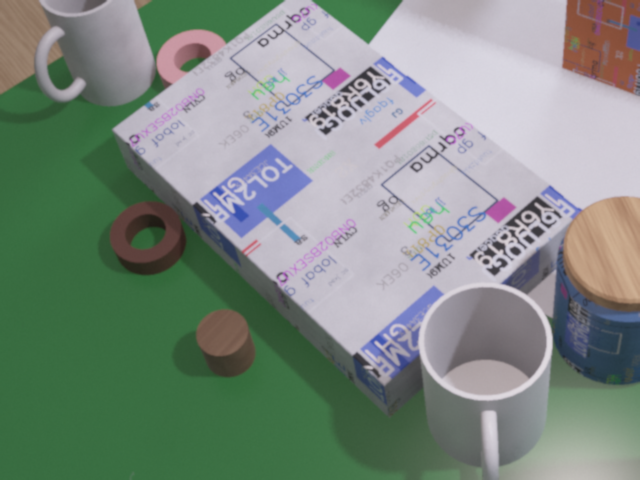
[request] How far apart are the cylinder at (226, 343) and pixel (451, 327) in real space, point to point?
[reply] ~0.162 metres
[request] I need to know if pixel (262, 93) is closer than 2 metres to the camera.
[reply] Yes
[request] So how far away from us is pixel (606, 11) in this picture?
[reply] ~0.960 metres
